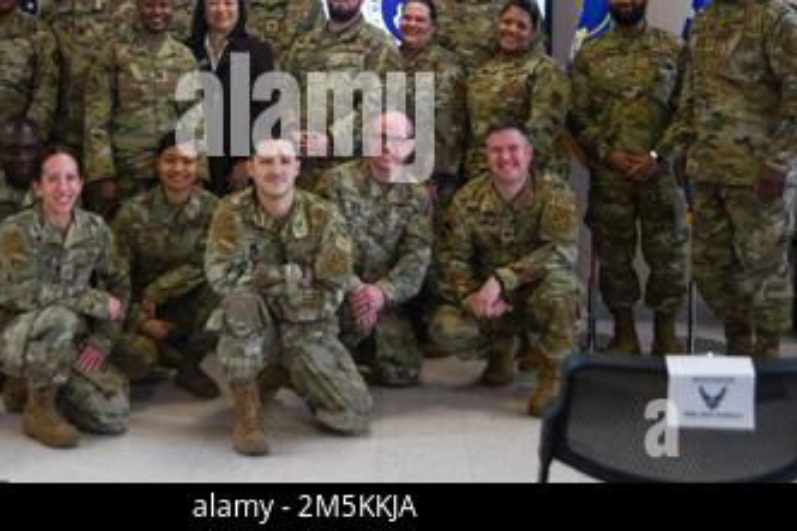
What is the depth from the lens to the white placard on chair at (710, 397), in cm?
179.9
